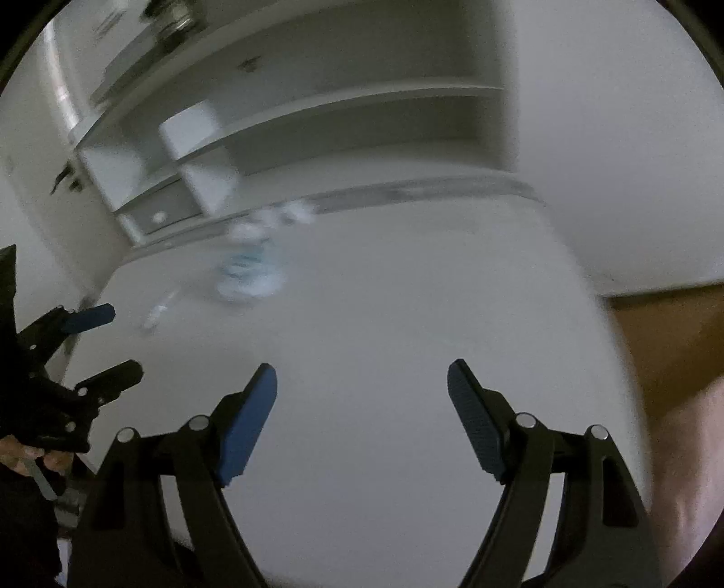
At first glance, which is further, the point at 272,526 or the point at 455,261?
the point at 455,261

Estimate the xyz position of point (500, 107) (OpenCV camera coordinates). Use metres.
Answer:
(0.170, -0.236, 0.255)

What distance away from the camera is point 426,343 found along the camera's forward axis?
19.2 cm

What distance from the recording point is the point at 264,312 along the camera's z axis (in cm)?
24.3

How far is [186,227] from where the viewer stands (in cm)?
41.1

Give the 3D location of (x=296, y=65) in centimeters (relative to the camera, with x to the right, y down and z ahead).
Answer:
(-11.3, -38.6, 33.4)

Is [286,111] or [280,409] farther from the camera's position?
[286,111]

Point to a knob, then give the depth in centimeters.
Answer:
(159, 217), 42.6 centimeters

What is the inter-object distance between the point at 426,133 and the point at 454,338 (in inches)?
15.75

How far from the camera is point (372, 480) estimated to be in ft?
0.460

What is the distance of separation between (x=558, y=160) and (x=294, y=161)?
540mm

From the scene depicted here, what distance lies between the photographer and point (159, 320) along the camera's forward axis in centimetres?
27.2

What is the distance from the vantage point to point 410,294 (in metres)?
0.223

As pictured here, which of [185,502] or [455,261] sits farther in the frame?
[455,261]

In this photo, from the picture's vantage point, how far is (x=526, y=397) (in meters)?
0.149

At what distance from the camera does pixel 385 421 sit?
163mm

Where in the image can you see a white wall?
[611, 135]

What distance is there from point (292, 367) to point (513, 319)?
17.1cm

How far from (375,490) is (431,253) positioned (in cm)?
19.9
